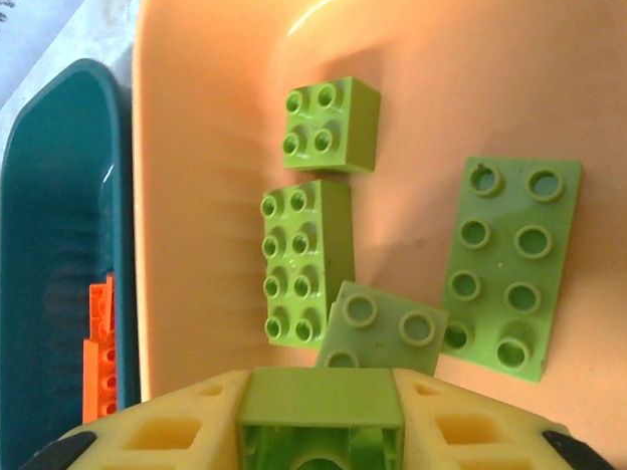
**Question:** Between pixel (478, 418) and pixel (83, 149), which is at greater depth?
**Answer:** pixel (83, 149)

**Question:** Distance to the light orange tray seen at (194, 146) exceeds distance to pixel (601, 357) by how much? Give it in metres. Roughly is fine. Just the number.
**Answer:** 0.05

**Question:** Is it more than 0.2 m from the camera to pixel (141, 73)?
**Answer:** no

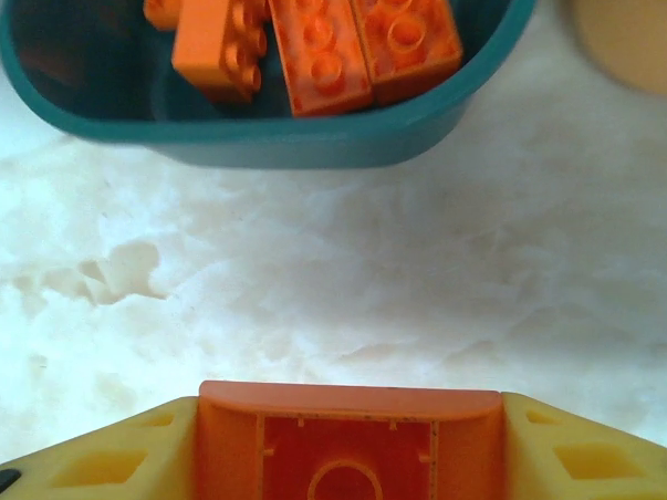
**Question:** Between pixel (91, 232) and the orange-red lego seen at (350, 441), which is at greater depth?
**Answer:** pixel (91, 232)

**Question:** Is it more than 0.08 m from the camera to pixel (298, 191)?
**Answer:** yes

